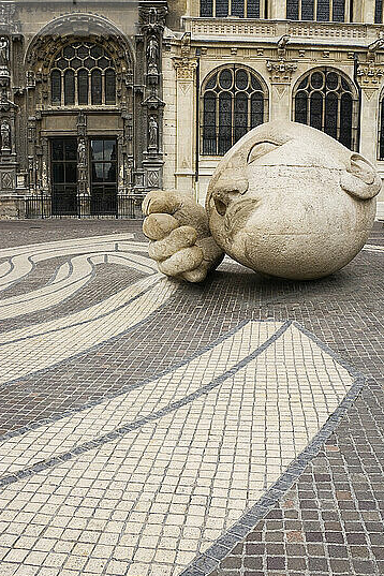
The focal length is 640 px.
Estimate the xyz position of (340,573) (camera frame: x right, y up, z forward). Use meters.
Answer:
(0.70, -1.34, 3.05)

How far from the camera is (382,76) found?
1110 inches

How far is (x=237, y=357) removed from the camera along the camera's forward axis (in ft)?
21.0

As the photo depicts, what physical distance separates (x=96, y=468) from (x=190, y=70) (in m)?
25.4

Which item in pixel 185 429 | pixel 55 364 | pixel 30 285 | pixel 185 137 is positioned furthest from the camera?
pixel 185 137

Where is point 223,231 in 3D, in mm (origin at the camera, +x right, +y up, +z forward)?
(441, 793, 8949)

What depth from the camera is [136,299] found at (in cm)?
916

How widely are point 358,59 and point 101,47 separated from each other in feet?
36.9

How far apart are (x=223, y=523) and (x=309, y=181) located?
579 centimetres

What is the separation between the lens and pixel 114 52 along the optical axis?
1086 inches

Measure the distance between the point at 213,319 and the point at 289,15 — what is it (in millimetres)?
24514

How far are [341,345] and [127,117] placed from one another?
74.4ft

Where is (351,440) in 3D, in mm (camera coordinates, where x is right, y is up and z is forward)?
(1107, -1058, 4486)

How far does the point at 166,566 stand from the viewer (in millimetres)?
3121

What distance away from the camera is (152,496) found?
378 cm

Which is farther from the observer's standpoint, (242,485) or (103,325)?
(103,325)

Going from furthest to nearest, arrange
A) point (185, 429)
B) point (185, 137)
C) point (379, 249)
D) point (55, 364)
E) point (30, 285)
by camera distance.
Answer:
point (185, 137) → point (379, 249) → point (30, 285) → point (55, 364) → point (185, 429)

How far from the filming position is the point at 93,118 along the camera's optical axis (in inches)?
1103

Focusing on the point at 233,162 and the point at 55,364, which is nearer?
the point at 55,364

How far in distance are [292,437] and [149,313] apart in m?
4.03

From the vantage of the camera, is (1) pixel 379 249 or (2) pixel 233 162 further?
(1) pixel 379 249

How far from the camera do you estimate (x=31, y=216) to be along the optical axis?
27.8 metres

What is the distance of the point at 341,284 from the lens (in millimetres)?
9375
